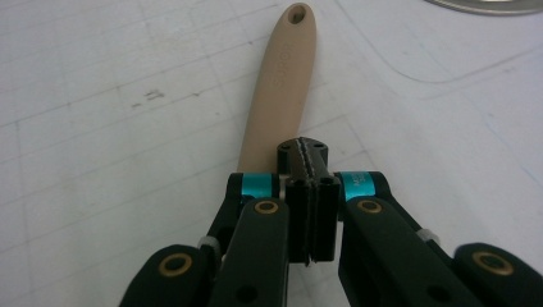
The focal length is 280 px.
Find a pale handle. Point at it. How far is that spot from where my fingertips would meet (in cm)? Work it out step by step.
Where the fingertips would meet: at (293, 169), depth ~ 11.2 cm
Pale handle: at (279, 95), depth ~ 10.1 cm
Ahead = object depth - fingertip depth = 10.1 - 11.2 = -1.1 cm
Right of the fingertips ~ -0.6 cm
Down from the fingertips ~ -2.8 cm
Total distance = sqrt(ahead**2 + right**2 + down**2) = sqrt((-1.1)**2 + (-0.6)**2 + (-2.8)**2) = 3.1 cm
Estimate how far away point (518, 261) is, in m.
0.05
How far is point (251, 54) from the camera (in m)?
0.14
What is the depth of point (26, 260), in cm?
10.7
